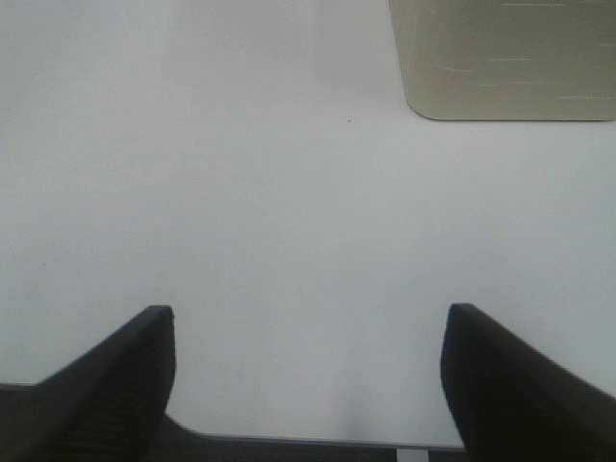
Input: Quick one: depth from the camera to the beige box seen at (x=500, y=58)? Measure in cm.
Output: 39
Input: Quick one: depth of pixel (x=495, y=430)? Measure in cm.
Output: 9
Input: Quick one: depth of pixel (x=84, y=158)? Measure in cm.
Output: 42
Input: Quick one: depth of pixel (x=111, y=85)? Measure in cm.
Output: 47
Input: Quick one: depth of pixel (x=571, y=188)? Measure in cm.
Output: 41
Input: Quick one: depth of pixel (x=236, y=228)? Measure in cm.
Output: 38
